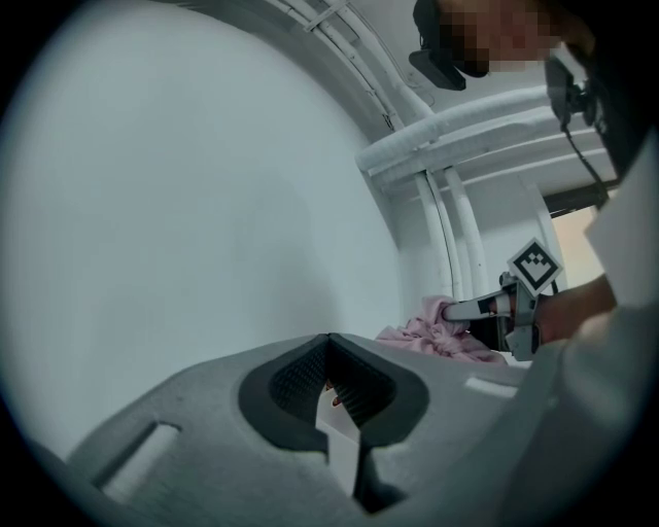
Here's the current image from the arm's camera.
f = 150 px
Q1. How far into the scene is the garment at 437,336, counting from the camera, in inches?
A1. 8.3 in or so.

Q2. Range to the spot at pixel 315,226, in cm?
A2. 52.0 cm or so.

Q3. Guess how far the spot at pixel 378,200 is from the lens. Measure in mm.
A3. Estimated at 1098 mm.

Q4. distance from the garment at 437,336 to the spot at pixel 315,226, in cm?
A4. Best guess: 45.2 cm.

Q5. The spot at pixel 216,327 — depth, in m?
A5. I'd estimate 0.248 m.

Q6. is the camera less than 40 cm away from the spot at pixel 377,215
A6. No

